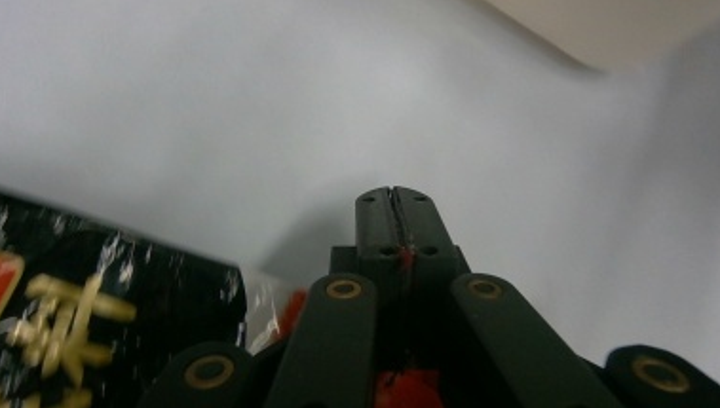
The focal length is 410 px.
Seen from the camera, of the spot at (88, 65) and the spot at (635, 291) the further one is the spot at (635, 291).
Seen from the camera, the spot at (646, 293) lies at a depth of 13.5 cm.
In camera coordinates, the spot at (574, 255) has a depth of 13.3 cm.
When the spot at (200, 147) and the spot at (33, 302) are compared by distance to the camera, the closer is the spot at (33, 302).
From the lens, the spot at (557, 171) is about 14.0 cm away.
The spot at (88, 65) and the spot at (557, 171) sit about 14.8 cm from each other.
